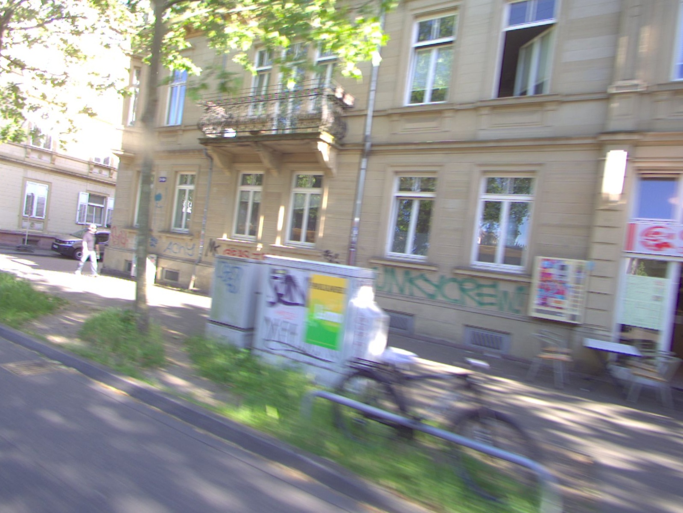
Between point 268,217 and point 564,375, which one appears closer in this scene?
point 564,375

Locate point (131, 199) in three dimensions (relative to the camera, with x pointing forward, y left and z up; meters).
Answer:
(15.04, 7.57, 1.98)

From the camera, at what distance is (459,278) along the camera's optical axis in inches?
354

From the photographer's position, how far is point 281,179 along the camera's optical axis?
37.7ft

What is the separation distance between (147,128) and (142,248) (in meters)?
1.64

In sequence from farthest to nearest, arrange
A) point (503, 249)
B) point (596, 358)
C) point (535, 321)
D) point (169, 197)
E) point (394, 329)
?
point (169, 197) → point (394, 329) → point (503, 249) → point (535, 321) → point (596, 358)

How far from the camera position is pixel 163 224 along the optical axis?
46.0 ft

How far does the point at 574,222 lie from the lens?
803 cm

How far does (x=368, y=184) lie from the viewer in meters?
10.3

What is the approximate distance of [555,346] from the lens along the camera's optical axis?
26.1ft

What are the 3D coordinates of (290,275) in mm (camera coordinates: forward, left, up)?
(5384, 656, -237)

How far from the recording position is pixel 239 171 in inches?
489

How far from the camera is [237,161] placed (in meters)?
12.3

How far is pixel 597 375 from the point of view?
735 cm

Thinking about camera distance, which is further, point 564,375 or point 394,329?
point 394,329

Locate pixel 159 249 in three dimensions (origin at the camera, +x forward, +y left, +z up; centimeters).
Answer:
(1406, 613, 22)

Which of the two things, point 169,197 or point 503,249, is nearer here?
point 503,249

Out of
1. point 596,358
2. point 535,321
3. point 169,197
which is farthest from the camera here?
point 169,197

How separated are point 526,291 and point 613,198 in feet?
7.37

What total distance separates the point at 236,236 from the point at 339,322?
8225 millimetres

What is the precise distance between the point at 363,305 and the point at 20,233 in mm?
25669

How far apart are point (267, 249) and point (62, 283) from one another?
233 inches

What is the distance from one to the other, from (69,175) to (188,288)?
17.5 meters
